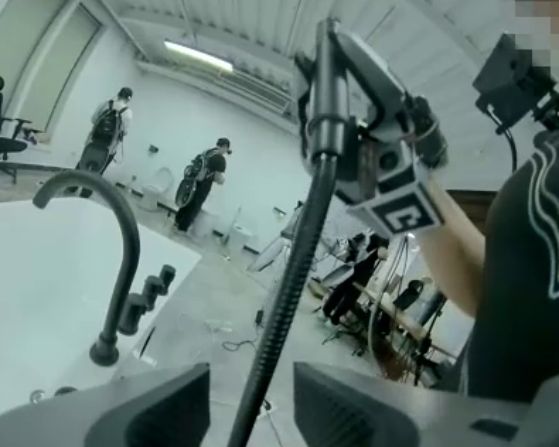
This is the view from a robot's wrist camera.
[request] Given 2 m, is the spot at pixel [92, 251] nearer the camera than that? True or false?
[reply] true
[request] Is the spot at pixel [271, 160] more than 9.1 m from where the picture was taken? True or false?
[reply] false
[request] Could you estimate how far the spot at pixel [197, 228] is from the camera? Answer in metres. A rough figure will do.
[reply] Looks like 3.4 m.
